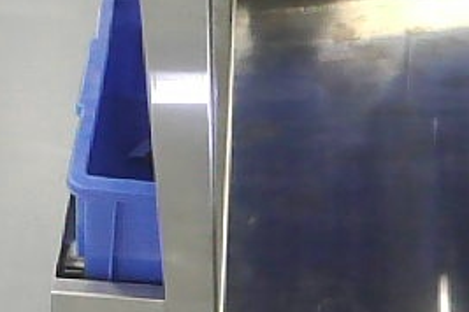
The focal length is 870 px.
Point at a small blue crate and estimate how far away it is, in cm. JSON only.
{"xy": [125, 234], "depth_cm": 85.8}
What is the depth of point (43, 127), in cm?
157.3
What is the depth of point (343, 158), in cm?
45.3
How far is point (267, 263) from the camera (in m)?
0.400
